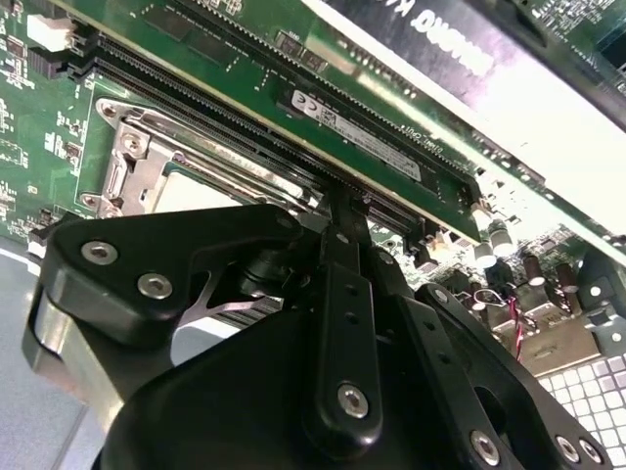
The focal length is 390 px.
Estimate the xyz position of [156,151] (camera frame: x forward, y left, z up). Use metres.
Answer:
(0.145, 0.059, 0.031)

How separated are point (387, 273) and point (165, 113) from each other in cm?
9.7

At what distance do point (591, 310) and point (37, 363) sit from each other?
0.634 ft

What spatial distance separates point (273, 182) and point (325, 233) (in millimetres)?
47

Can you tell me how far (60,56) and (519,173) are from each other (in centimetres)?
12.7

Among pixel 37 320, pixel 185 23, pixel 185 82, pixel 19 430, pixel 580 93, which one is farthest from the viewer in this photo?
pixel 19 430

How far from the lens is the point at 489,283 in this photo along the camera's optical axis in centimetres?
17.6

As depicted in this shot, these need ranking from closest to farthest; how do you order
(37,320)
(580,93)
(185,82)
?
1. (580,93)
2. (37,320)
3. (185,82)

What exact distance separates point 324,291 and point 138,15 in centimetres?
8.2

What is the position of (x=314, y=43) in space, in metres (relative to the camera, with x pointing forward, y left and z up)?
(0.116, -0.001, 0.057)

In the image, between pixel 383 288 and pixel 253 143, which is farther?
pixel 253 143

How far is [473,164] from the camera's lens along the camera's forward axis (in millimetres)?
141

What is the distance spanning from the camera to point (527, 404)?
0.085 meters

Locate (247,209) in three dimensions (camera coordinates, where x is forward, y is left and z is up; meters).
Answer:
(0.109, 0.018, 0.007)

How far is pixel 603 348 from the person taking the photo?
0.157 metres

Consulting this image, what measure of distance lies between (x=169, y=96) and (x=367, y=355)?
10.6 cm

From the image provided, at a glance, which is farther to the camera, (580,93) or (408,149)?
(408,149)

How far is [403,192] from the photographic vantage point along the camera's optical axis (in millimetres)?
115

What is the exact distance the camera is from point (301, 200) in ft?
0.527

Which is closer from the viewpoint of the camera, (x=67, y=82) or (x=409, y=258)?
(x=67, y=82)

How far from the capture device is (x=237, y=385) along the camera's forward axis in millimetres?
65

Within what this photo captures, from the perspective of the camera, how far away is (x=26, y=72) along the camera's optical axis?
5.33 inches

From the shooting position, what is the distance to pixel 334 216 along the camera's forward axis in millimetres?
135
